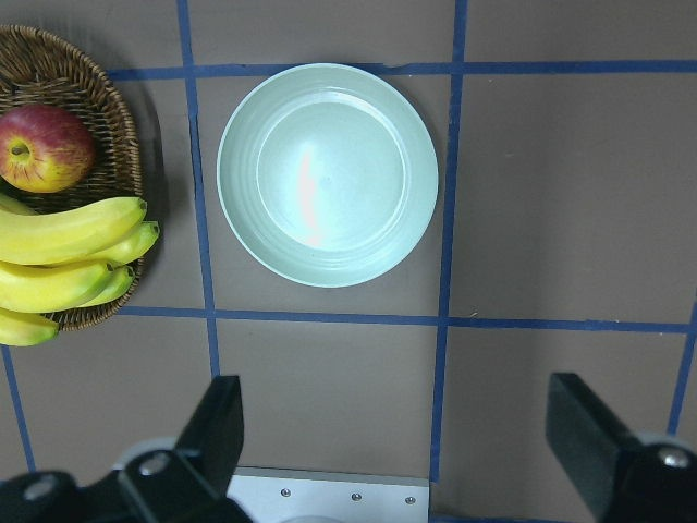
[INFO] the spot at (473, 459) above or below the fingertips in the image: below
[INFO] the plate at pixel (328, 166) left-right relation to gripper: left
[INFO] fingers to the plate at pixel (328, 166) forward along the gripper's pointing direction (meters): 0.326
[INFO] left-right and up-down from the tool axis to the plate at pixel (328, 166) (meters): left 0.046 and up 0.059
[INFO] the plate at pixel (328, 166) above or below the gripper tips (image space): above
